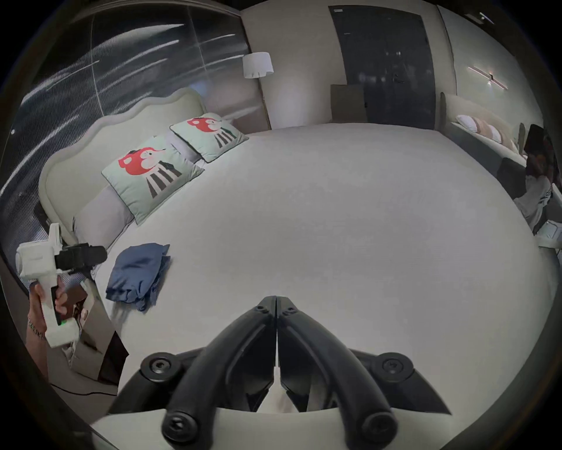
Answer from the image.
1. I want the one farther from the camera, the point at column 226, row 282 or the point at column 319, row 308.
The point at column 226, row 282
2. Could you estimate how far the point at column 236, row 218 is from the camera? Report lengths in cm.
39.3 centimetres
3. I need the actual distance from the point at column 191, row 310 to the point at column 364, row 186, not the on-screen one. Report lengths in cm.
45.6 centimetres
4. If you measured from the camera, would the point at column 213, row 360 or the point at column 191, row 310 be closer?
The point at column 213, row 360
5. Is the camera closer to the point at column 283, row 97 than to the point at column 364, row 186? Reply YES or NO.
NO
